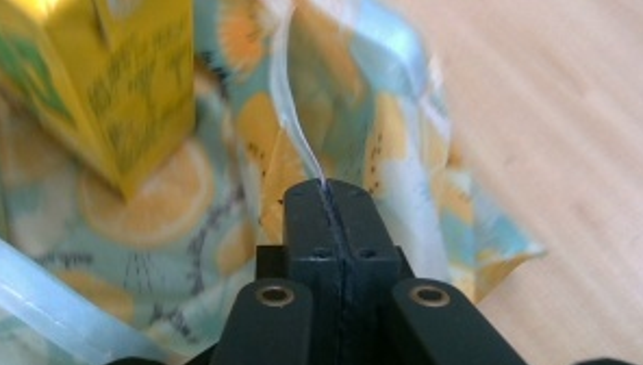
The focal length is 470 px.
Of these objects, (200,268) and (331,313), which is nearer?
(331,313)

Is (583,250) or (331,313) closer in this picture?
(331,313)

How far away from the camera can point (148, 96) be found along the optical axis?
5.40 inches

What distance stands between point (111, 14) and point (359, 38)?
0.077 metres

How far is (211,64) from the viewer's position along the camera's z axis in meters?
0.190

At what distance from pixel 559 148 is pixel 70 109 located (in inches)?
8.21

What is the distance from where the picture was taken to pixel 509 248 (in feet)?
0.576

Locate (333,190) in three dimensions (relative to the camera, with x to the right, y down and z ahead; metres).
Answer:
(0.003, 0.002, 0.119)

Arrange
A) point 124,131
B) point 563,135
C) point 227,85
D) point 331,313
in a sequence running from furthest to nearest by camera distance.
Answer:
point 563,135 > point 227,85 > point 124,131 > point 331,313

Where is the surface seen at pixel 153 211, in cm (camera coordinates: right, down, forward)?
(-6.5, 1.1, 17.6)

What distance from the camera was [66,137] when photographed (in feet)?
0.508

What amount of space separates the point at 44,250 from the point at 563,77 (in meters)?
0.248

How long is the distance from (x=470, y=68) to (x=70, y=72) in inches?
7.43

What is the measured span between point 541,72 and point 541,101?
17 millimetres

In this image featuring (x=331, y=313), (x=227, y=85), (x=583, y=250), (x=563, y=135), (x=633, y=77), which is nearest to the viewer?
(x=331, y=313)

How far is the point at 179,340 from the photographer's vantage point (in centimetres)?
16.2

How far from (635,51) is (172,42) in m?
0.249

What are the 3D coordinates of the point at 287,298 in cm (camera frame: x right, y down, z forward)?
(-0.5, 1.8, 7.2)

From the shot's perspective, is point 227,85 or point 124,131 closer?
point 124,131

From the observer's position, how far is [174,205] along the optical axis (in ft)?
0.586

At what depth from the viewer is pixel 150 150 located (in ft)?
0.538

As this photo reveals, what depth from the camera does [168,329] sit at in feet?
0.534

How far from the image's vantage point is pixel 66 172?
0.567ft
